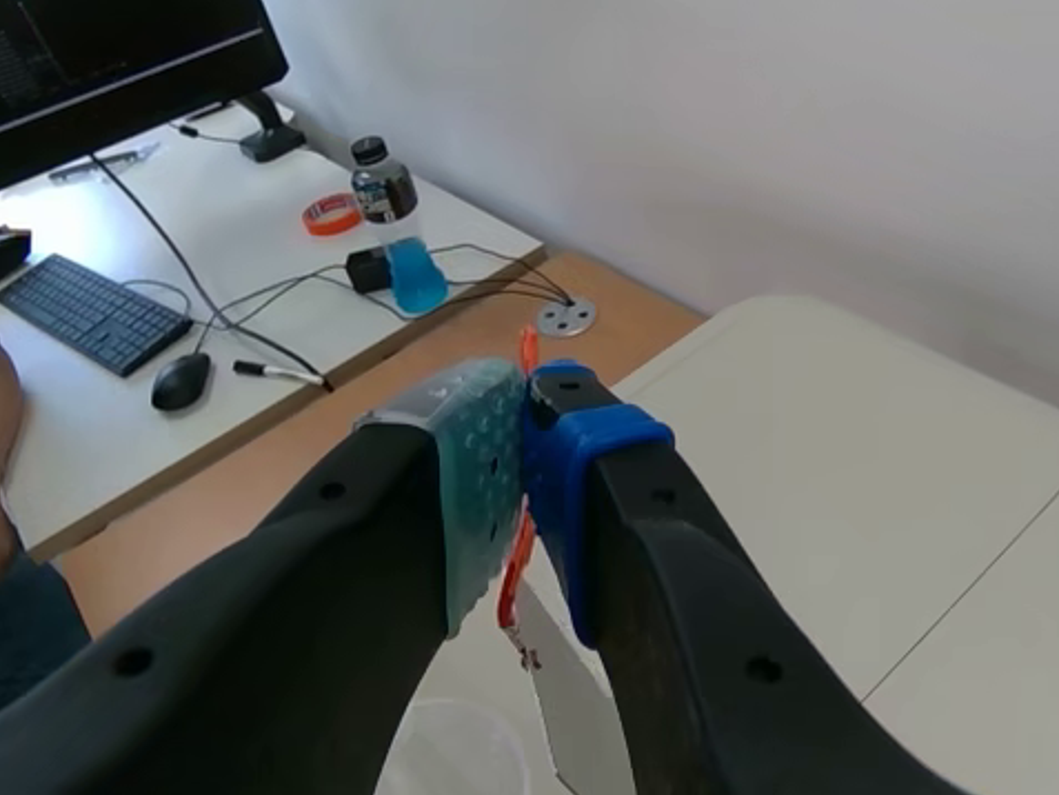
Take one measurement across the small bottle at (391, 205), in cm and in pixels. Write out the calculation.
Physical size ≈ 22.8 cm
Edge pixels: (365, 138), (431, 310)
Size in pixels = √((431 − 365)² + (310 − 138)²) = 184 px
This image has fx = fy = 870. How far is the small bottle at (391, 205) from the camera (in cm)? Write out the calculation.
Depth = focal length × physical size ÷ size in pixels = 870 × 22.8 ÷ 184 = 107.8 cm
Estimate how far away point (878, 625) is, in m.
0.449
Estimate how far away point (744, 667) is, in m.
0.067
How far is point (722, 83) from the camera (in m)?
0.800
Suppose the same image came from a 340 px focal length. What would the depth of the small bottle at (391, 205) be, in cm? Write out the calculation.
Depth = focal length × physical size ÷ size in pixels = 340 × 22.8 ÷ 184 = 42.1 cm
